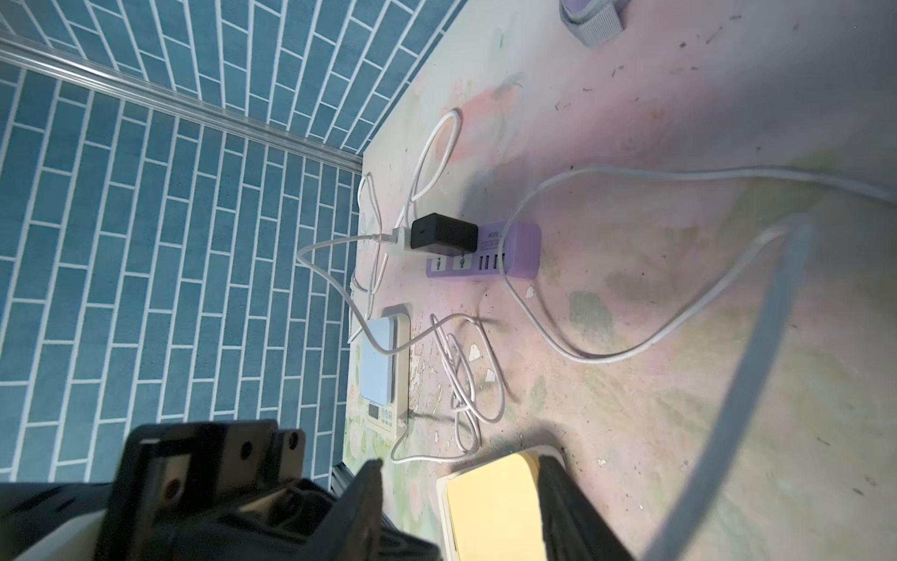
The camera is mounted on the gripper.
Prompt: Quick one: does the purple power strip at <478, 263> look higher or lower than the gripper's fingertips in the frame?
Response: higher

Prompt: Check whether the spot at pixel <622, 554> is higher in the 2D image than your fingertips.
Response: no

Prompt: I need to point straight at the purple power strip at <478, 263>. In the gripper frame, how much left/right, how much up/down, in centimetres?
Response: right by 2.3 cm; down by 3.1 cm

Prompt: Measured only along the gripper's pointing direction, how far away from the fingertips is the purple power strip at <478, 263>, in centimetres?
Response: roughly 23.1 cm

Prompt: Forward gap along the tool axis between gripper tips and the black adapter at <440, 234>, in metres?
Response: roughly 0.224 m

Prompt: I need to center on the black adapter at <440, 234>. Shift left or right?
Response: left

